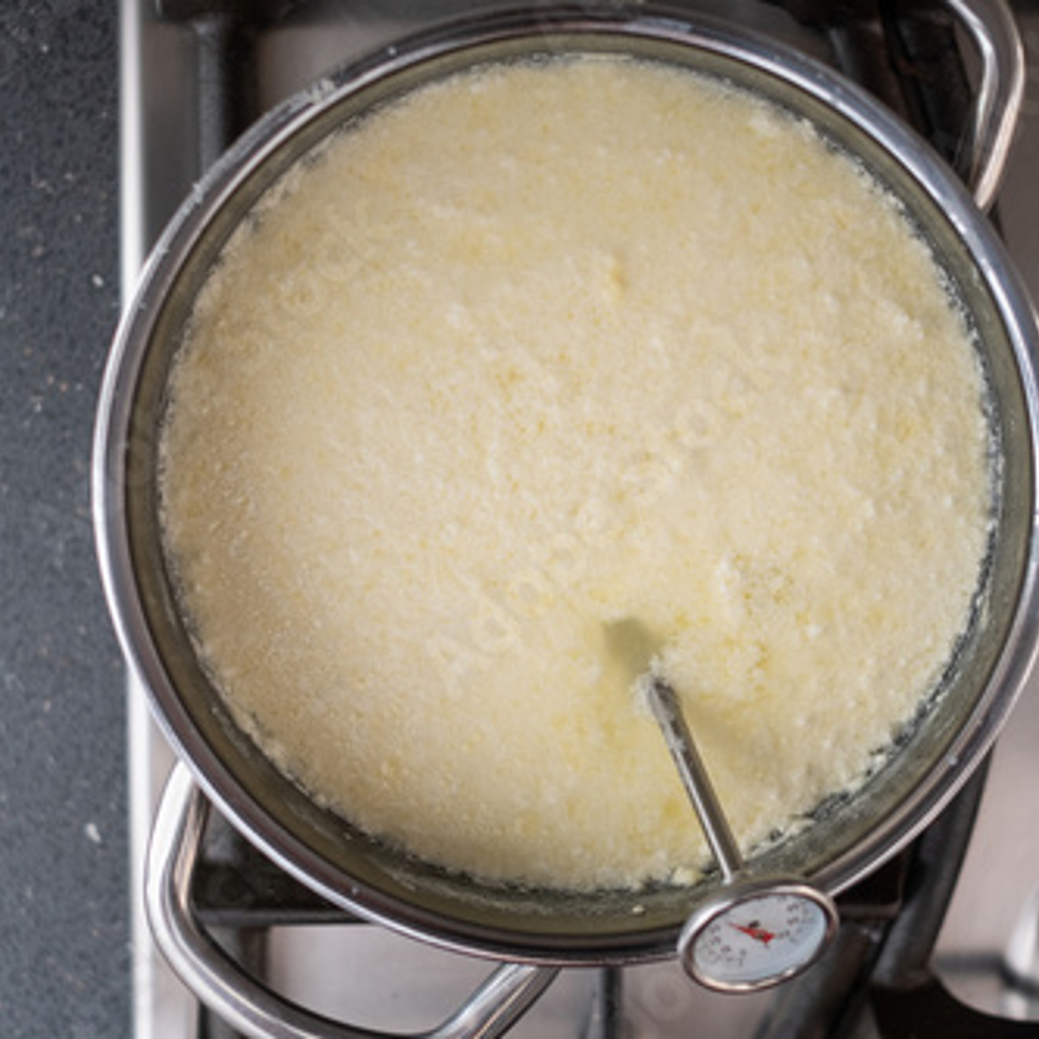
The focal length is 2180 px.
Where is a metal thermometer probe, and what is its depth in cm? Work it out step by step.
Position in the image: (744, 903)
Edge pixels: (650, 675), (778, 981)
Span in pixels = √((778 - 650)² + (981 - 675)²) = 332 px
Physical span ≈ 8.6 cm
Distance from the camera = focal length · physical span / span in pixels = 2180 · 8.6 / 332 = 56.5 cm
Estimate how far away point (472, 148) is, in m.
0.595
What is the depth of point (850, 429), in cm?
60.2
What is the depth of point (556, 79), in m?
0.596
